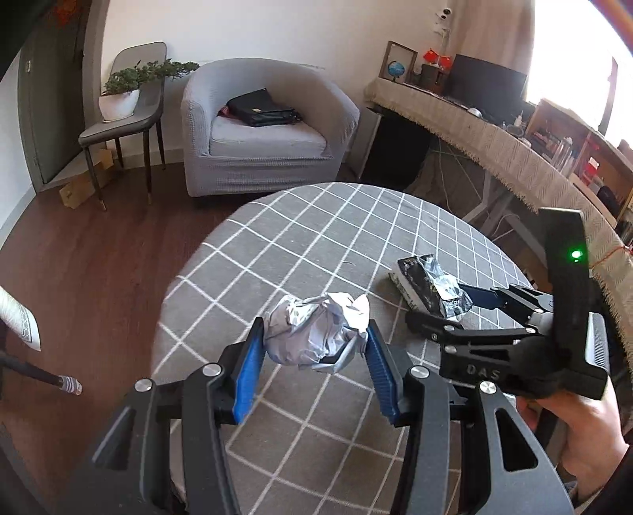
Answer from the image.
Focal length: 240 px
Estimate the camera's range to the crumpled white paper wad at pixel <317, 333>. I need it in centimetres. Number only. 9.6
State how much farther from the camera the point at <120, 361> is than the point at <385, 191>. I need it in centimetres. Number only. 15.9
I'd like to know the distance between the crumpled white paper wad at pixel <317, 333> and the fringed beige cloth at pixel <495, 139>. I need it in centimetres. Number only. 100.6
How far does the fringed beige cloth at pixel <495, 139> lie from the point of view of this shot in centimetres? Number only. 64.3
Camera-wise, the small globe at pixel <396, 71> or the point at <211, 332>, which is closer? point at <211, 332>
Tell me how far into the scene the point at <407, 300> sits, measured from the camera. I need it in centimetres. Number only. 19.9
Tell me the distance between the camera and the point at <199, 134>. I need it in centimetres. Number only. 71.2
Is the distance from the camera to the point at <283, 70> greater than the distance to the point at <442, 100>? yes
